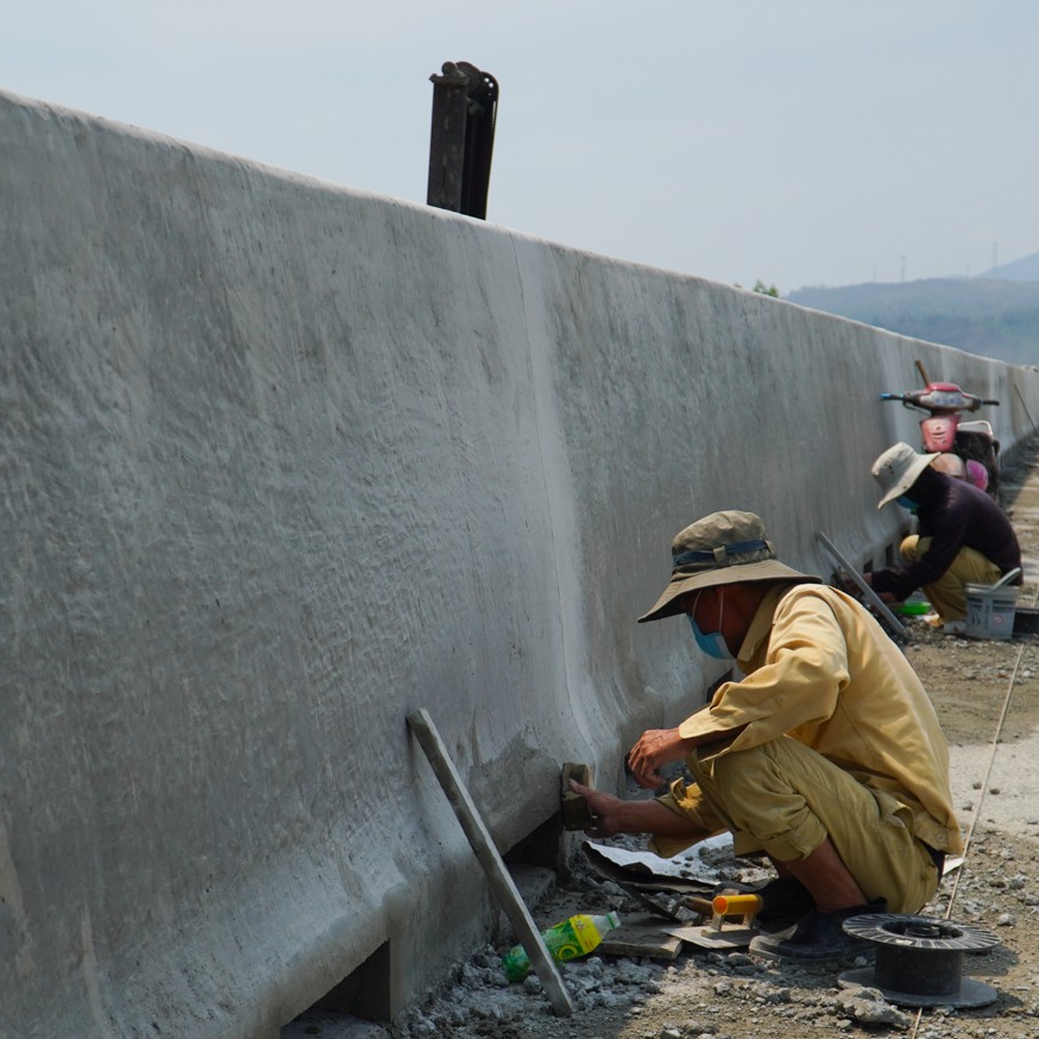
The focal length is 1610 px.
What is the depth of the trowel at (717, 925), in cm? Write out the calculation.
Endpoints: (666, 930), (754, 922)
Physical size ~ 24.6 cm
Size in the image = sqrt((754 - 666)**2 + (930 - 922)**2) = 88 px
Distance from the camera = focal length * physical size / size in the image = 1610 * 24.6 / 88 = 450.1 cm
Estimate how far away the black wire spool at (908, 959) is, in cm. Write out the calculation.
Endpoints: (838, 979), (997, 994)
Physical size ~ 40.1 cm
Size in the image = sqrt((997 - 838)**2 + (994 - 979)**2) = 160 px
Distance from the camera = focal length * physical size / size in the image = 1610 * 40.1 / 160 = 403.5 cm
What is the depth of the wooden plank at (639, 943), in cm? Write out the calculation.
Endpoints: (599, 944), (681, 949)
Physical size ~ 21.7 cm
Size in the image = sqrt((681 - 599)**2 + (949 - 944)**2) = 82 px
Distance from the camera = focal length * physical size / size in the image = 1610 * 21.7 / 82 = 426.1 cm
